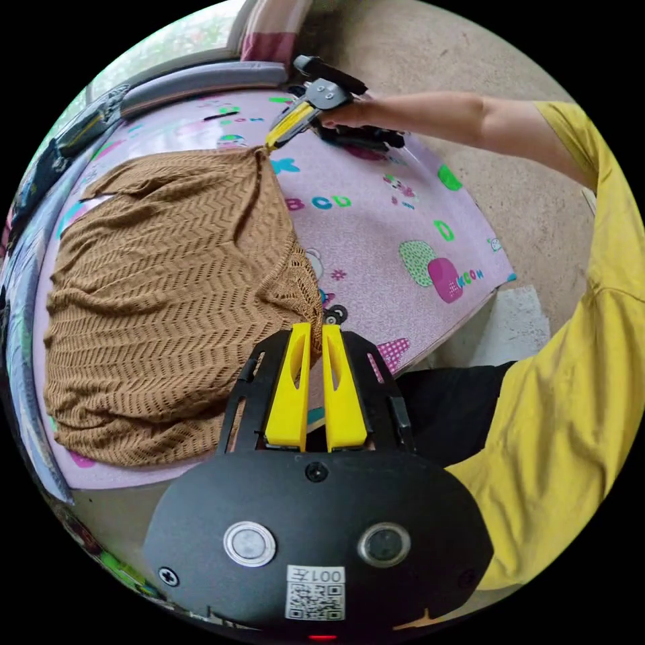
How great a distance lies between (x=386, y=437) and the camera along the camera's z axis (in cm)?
6.2

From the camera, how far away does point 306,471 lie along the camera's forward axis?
0.05m

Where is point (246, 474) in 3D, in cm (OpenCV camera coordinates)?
(-2.3, 4.4, 4.3)

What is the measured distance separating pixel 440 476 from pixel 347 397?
1.89 inches

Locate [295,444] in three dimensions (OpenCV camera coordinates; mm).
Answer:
(-11, 43, 61)

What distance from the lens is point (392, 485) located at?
0.135ft

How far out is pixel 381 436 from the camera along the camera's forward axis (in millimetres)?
62

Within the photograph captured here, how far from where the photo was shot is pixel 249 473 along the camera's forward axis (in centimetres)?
4.3

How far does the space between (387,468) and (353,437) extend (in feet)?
0.06

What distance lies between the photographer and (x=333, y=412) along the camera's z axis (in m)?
0.07

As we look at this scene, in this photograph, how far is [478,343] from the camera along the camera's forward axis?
1.929 ft

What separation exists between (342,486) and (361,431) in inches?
0.96

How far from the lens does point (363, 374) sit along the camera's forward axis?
0.286 ft

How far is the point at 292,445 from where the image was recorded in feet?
0.20

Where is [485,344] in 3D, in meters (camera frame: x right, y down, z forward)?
(0.611, 0.065, 0.565)
